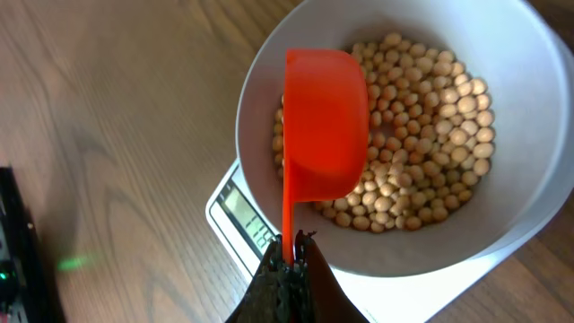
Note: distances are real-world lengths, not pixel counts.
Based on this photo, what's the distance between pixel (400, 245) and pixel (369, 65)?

about 8.7 centimeters

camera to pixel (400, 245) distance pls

about 12.4 centimeters

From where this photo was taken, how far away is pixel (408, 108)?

about 14.1 centimeters

